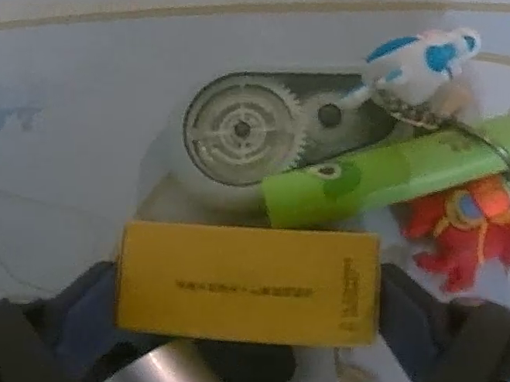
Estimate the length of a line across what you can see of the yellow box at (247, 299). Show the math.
Physical size ≈ 2.7 cm
Edge pixels: (245, 341), (251, 228)
Size in the image = √((251 - 245)² + (341 - 228)²) = 113 px
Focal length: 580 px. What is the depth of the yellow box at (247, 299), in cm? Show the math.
Depth = focal length × physical size / size in the image = 580 × 2.7 / 113 = 13.9 cm
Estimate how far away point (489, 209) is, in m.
0.17
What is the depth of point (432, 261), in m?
0.17
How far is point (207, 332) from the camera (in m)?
0.13
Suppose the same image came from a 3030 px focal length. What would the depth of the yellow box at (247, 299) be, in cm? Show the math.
Depth = focal length × physical size / size in the image = 3030 × 2.7 / 113 = 72.4 cm
